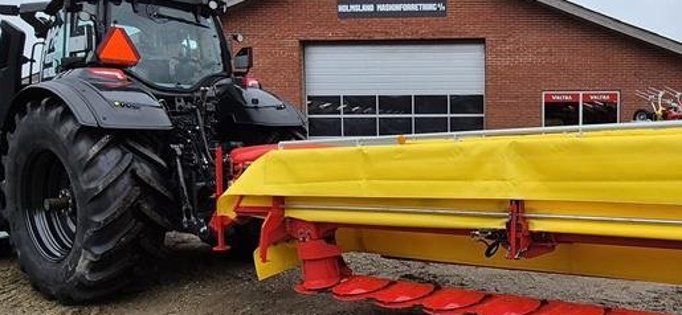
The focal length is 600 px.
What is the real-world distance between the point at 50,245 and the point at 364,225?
294cm

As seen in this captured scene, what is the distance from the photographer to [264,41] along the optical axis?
14141mm

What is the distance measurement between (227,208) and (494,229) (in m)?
1.73

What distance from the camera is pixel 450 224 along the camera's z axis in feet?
8.18

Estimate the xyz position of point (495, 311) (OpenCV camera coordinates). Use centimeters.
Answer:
(66, 66, 247)

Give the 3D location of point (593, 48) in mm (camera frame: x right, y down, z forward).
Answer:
(5532, -2426, 12360)

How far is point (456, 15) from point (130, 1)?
9.26 m

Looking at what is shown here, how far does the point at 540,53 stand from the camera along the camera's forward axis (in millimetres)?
12628

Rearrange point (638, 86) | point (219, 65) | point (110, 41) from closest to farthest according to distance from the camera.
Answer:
point (110, 41) < point (219, 65) < point (638, 86)

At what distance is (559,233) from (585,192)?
28 cm

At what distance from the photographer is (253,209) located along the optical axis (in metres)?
3.46

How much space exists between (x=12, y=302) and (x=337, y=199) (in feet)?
9.44

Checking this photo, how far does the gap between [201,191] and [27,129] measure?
1.28 meters

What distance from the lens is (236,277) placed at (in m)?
4.99

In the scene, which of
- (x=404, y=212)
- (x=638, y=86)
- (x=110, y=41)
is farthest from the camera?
(x=638, y=86)

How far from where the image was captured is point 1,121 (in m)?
5.33

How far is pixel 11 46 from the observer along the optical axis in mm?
5335

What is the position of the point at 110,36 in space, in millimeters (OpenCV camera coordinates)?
(-1466, -800, 4437)

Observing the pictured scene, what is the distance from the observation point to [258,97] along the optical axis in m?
5.35

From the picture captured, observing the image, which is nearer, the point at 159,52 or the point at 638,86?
the point at 159,52

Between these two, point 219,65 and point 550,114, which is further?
point 550,114

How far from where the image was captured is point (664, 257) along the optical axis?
7.42 ft

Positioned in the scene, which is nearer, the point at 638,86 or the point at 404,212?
the point at 404,212
